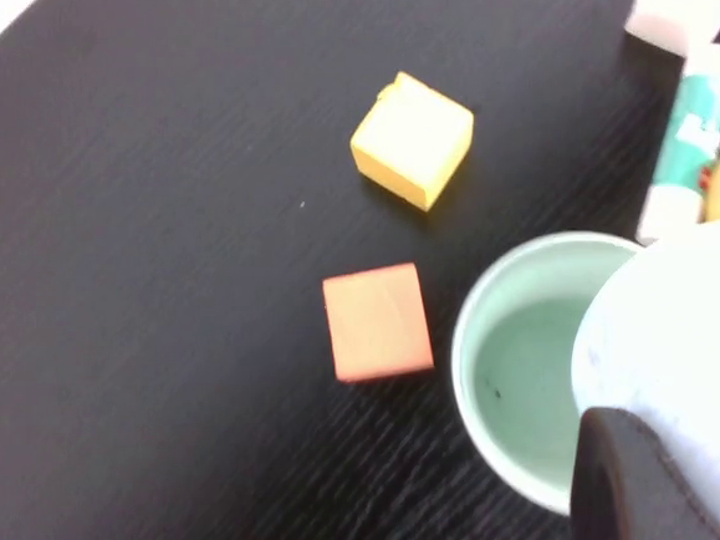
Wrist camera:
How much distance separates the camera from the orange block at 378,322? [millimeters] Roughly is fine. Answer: The depth is 291 mm.
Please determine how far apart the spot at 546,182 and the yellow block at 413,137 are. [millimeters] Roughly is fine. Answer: Straight line: 74 mm.
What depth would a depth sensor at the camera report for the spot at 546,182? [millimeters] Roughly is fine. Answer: Around 347 mm.
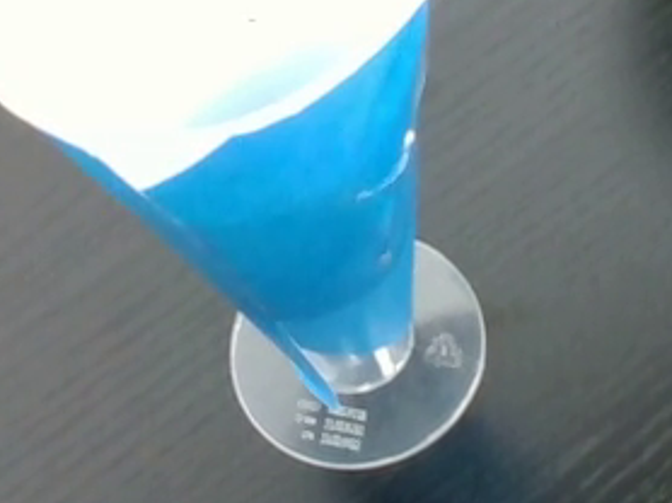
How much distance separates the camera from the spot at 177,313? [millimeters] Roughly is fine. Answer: The depth is 327 mm.
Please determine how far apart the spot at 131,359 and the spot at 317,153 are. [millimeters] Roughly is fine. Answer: Straight line: 141 mm.
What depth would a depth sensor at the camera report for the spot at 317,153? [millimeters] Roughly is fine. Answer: Around 194 mm.
